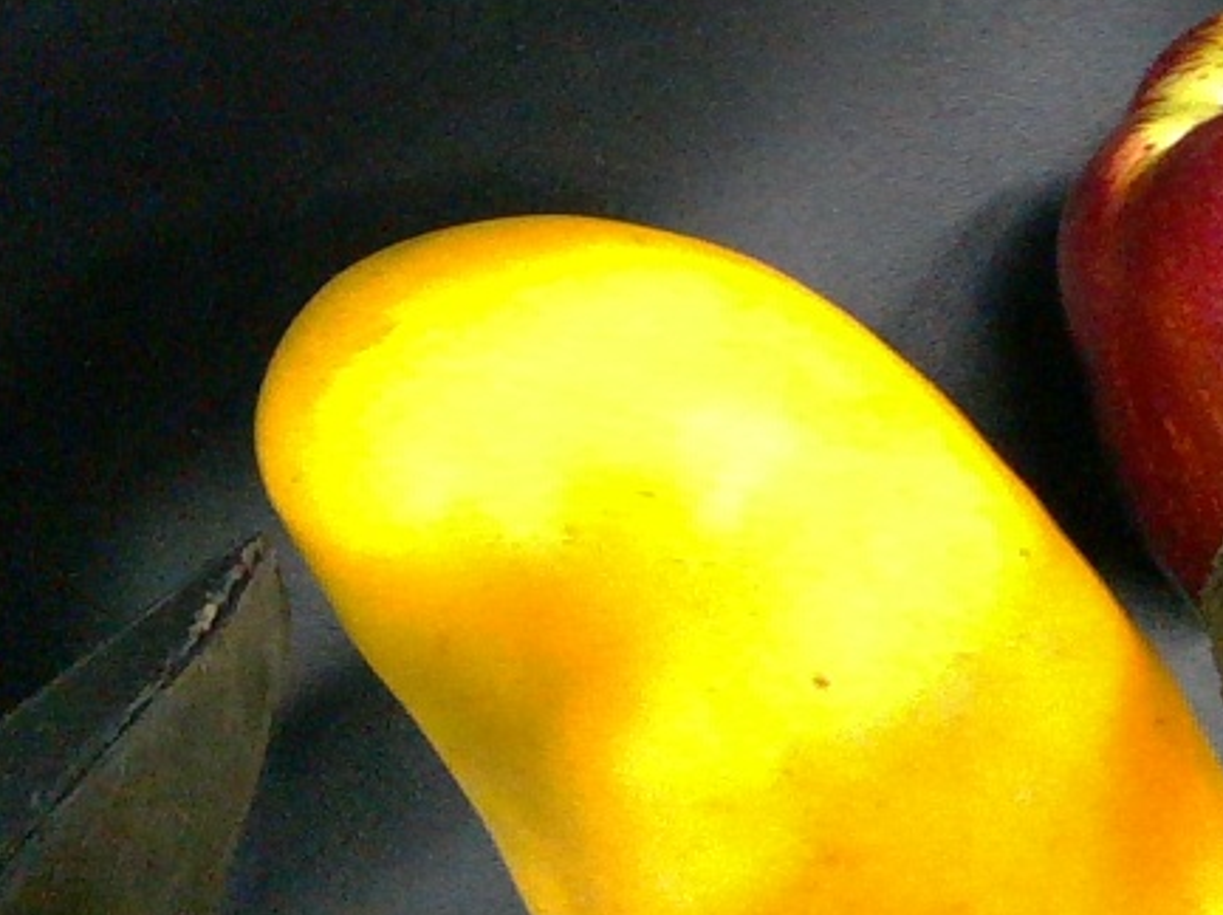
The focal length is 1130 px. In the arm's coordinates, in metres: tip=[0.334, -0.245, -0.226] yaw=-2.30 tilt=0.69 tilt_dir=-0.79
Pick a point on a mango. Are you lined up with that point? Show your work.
Mango: at (716, 665)
Going straight down, the gripper lands at: (719, 559)
Offset right in the image ≈ -0.001 m
Offset up in the image ≈ -0.008 m
Image right, in the arm's axes = (cos(yaw), sin(yaw)) = (cos(-2.30), sin(-2.30)) = (-0.666, -0.746)
Image up, in the arm's axes = (-sin(yaw), cos(yaw)) = (0.746, -0.666)
Move = offset right × image right + offset up × image up = -0.001 × (-0.666, -0.746) + (-0.008) × (0.746, -0.666) = (-0.005, 0.006) m
Target = tip + move = (0.334, -0.245) + (-0.005, 0.006) = (0.329, -0.239) m
Distance to move = √((-0.005)² + 0.006²) = 0.008 m
Lined up (within 0.02 m)? 0.008 < 0.02, so yes
